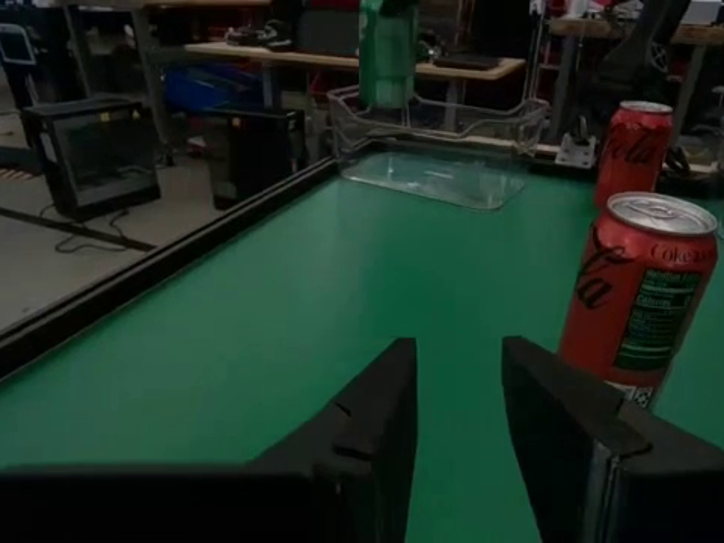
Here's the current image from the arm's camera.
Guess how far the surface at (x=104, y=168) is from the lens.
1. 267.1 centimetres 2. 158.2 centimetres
1
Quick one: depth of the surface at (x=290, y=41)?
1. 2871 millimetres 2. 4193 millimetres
1
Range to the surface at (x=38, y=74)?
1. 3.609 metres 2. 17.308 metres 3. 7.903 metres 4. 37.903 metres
1
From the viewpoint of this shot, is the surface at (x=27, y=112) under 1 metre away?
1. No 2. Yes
1
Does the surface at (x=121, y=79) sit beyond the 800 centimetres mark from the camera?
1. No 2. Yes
1
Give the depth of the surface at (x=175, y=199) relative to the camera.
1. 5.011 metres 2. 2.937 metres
2
